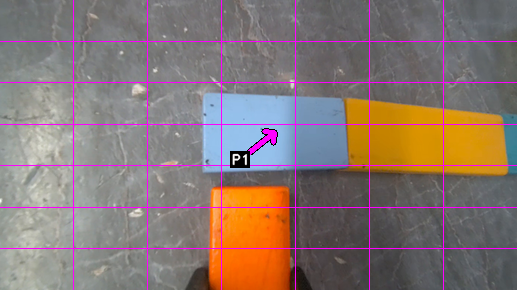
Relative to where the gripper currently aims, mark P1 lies 0.01 meters right and 0.05 meters up.
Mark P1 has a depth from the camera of 0.10 meters.
